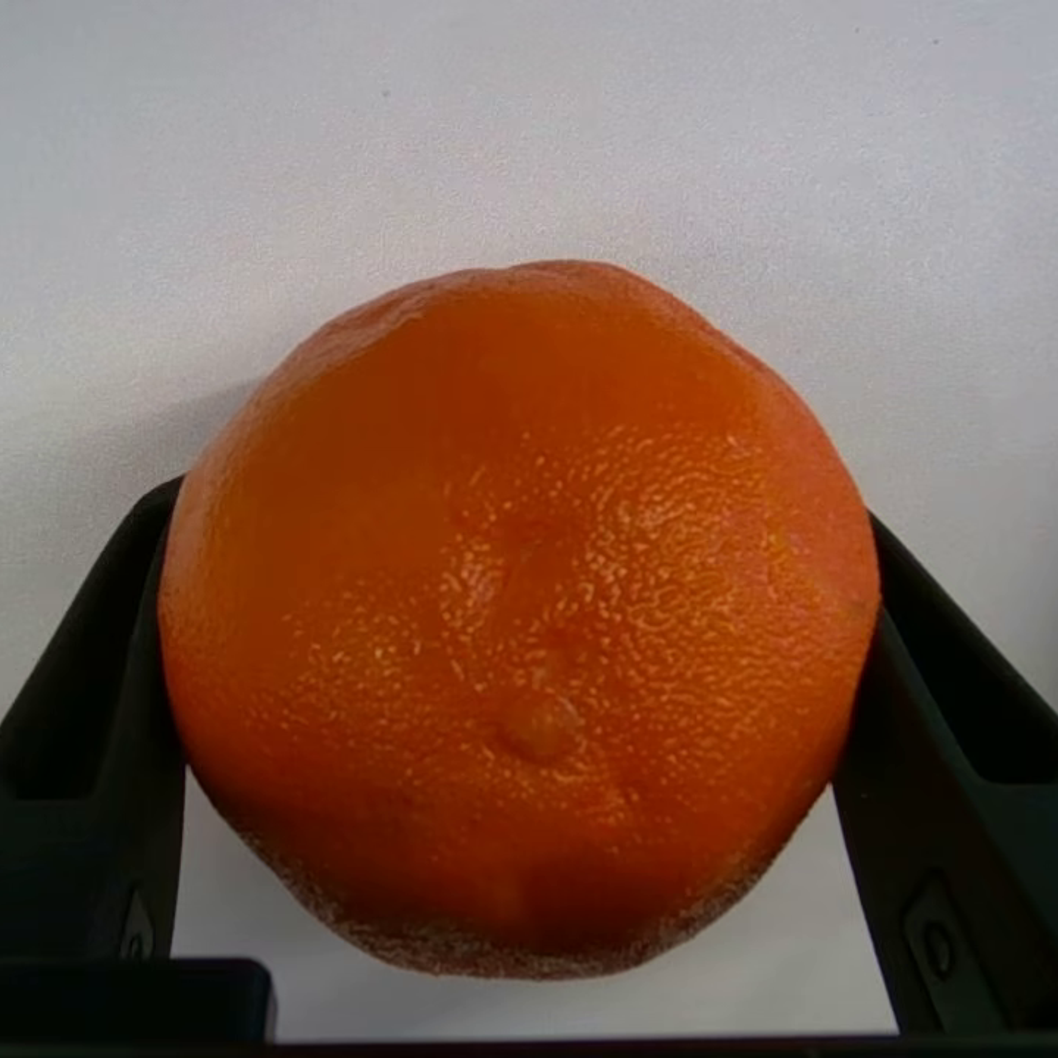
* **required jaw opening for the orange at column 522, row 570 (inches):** 2.4
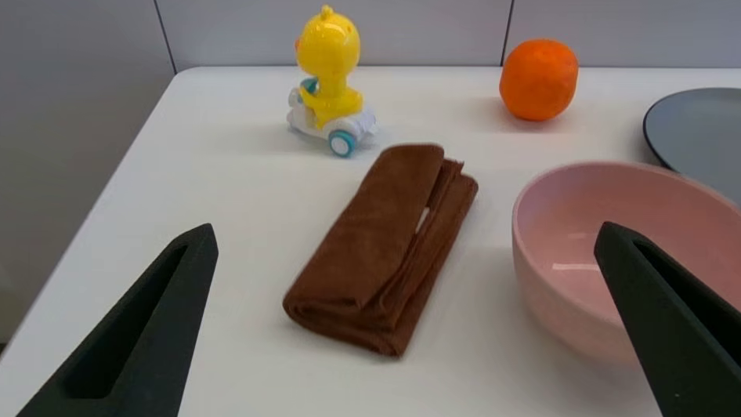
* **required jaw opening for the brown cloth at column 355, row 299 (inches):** 3.3
